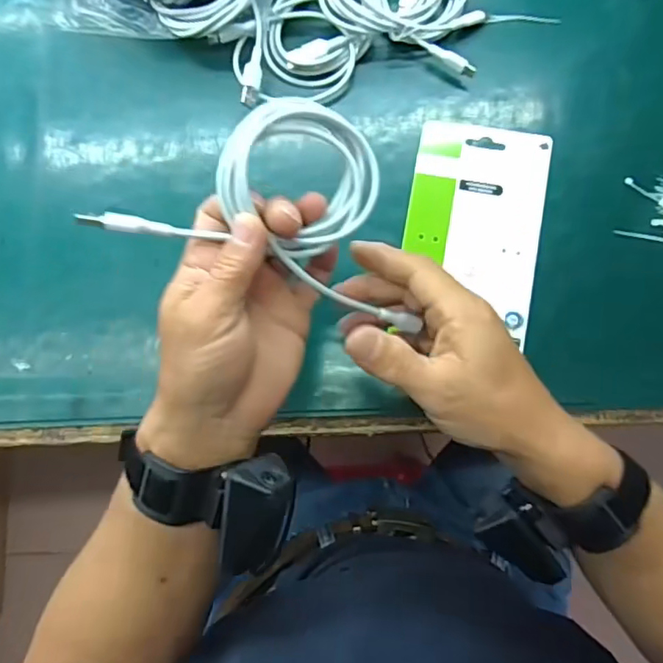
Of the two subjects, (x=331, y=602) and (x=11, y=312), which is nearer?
(x=331, y=602)

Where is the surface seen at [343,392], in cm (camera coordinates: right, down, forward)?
(1.0, 5.2, 46.9)

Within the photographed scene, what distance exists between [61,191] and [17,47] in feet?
0.437

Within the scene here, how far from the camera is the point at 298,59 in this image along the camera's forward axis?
42.8cm

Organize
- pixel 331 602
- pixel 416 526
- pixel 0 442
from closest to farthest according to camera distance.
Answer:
pixel 331 602 < pixel 0 442 < pixel 416 526

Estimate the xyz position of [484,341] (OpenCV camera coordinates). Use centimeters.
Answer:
(8.3, 0.5, 29.7)

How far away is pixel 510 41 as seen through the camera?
0.434 meters

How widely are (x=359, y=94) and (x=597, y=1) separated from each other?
0.201m

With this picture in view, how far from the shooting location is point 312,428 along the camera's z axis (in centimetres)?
40.5

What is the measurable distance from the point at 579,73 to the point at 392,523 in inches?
15.98

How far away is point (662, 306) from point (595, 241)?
68 millimetres

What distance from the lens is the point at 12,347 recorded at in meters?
0.418

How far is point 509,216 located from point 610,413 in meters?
0.163

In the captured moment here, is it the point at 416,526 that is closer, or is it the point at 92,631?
the point at 92,631

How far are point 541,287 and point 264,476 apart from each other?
25.2 cm

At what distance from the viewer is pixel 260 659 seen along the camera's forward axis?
12.38 inches

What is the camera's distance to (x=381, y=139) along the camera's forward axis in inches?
16.79

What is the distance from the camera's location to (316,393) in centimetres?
47.2

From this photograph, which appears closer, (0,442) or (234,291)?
(234,291)

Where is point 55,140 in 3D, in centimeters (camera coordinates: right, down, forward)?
(-22.0, -15.2, 43.9)

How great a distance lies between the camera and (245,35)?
426 millimetres

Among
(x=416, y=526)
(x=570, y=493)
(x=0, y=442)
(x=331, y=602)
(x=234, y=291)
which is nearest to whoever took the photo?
(x=234, y=291)

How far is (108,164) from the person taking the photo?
43.7 centimetres
